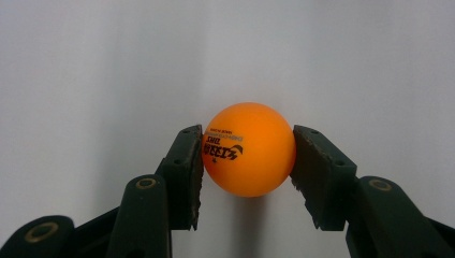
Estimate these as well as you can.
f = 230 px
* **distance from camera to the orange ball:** 3 inches
